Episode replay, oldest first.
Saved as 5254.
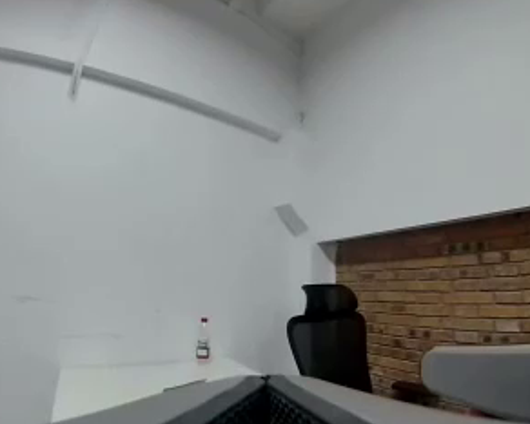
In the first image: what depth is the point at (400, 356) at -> 4.1 feet or so.
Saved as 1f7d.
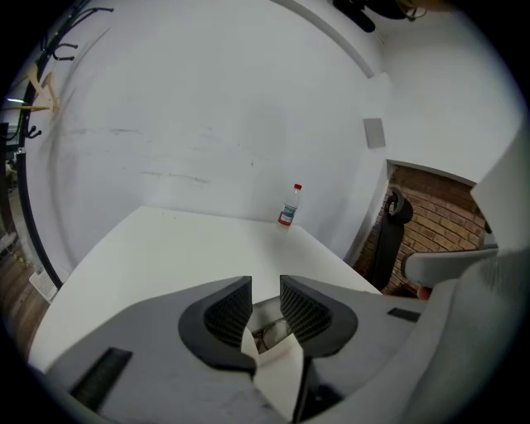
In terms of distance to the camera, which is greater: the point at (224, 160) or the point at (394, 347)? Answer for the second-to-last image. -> It would be the point at (224, 160).
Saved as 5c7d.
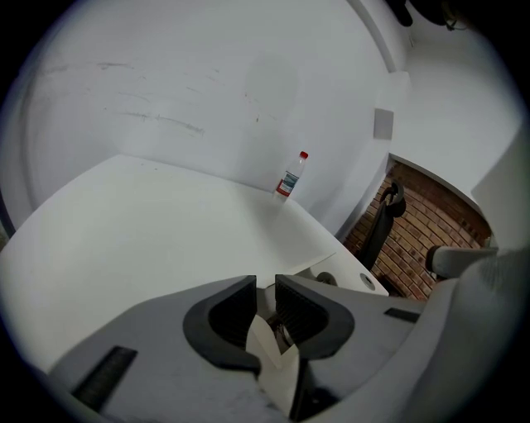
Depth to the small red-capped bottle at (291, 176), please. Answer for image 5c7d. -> About 1.6 feet.
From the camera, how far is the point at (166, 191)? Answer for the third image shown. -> 0.8 feet or so.
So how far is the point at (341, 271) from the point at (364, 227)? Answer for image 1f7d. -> Straight line: 2.2 feet.
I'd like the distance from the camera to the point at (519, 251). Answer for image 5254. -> The camera is 3.1 feet from the point at (519, 251).
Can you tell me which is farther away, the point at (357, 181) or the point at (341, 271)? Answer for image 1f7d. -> It's the point at (357, 181).
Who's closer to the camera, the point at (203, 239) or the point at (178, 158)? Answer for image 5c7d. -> The point at (203, 239) sits closer.
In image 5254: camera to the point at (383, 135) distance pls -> 4.8 feet.
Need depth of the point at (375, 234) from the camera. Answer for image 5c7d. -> Maybe 1.5 feet.
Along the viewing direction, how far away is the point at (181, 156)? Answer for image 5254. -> That's 4.8 feet.
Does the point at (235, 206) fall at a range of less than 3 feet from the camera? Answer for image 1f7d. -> yes
